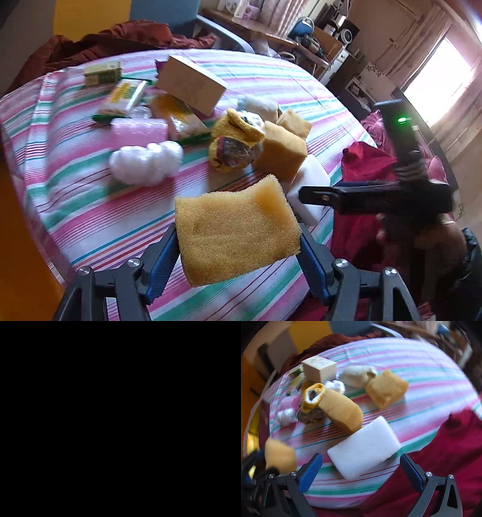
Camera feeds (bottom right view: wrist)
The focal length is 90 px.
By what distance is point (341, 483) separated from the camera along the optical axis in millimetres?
140

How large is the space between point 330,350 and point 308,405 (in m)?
0.360

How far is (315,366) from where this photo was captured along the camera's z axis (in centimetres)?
16.5

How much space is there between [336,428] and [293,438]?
0.121m

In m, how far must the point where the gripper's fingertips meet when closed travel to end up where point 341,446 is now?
0.032

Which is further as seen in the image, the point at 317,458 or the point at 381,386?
the point at 381,386

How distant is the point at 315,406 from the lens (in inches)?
5.44

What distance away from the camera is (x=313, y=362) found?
17.3 centimetres

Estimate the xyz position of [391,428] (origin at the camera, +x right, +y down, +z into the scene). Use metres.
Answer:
(0.054, 0.003, 0.156)

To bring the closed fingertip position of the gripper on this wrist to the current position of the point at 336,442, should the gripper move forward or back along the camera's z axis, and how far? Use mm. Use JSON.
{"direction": "forward", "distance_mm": 34}

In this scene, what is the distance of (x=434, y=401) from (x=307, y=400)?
0.263 metres

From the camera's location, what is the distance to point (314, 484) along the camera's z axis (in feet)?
0.471

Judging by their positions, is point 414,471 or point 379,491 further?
point 379,491

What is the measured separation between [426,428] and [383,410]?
0.094m

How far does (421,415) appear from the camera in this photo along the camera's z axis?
15.4cm

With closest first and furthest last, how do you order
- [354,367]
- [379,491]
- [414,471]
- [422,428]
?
[414,471] < [379,491] < [422,428] < [354,367]

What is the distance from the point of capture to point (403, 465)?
97 millimetres

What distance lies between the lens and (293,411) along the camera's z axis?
0.611 feet

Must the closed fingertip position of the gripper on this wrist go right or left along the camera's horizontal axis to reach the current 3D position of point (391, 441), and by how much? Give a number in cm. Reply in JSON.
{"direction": "right", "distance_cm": 4.3}

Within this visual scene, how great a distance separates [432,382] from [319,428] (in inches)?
11.99

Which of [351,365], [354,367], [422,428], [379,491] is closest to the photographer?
[379,491]

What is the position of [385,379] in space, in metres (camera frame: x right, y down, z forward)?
(0.045, -0.088, 0.152)

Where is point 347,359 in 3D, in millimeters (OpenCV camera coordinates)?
(-46, -224, 247)

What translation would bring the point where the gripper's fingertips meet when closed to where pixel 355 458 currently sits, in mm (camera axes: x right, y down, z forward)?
(-8, 9, -1)

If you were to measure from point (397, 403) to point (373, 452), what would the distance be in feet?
0.353

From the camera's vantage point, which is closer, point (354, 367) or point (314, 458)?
point (314, 458)

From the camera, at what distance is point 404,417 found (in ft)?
0.521
